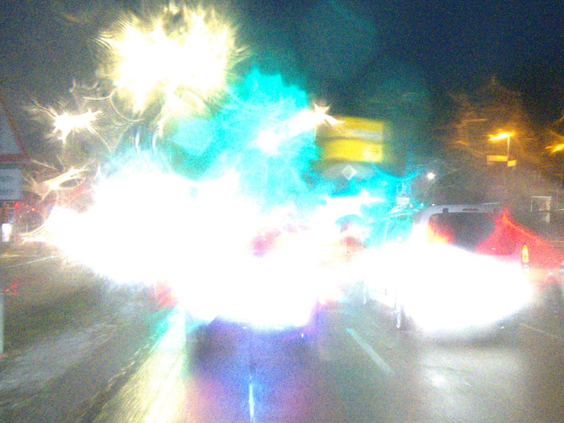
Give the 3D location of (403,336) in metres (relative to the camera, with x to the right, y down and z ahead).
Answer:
(1.61, 1.59, 8.84)

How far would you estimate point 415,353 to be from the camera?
28.2ft

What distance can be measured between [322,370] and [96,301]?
538 cm

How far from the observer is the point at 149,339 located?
27.4ft

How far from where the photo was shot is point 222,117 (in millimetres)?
74624

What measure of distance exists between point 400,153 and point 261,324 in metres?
25.9

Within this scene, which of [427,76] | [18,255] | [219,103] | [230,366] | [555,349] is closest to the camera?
[230,366]

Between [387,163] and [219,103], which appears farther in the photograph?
[219,103]

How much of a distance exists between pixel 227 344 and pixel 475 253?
3.54 metres

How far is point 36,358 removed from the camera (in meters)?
6.56

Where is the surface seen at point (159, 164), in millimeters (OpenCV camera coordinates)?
(-8798, -3255, 48105)

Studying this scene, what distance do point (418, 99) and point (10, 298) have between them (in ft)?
76.9

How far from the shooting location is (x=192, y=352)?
7775 mm

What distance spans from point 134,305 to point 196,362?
3.41 metres

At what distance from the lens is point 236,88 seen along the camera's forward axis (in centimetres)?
7455

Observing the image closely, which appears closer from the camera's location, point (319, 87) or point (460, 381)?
point (460, 381)

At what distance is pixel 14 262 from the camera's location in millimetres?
22146

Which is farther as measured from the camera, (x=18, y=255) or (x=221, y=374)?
(x=18, y=255)

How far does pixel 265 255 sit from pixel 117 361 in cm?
205

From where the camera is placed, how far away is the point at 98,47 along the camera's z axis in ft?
21.2

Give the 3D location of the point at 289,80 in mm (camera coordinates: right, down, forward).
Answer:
(350, -6073, 32531)

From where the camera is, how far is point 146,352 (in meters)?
7.73

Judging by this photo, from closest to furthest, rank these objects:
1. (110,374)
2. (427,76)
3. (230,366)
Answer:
(110,374) → (230,366) → (427,76)
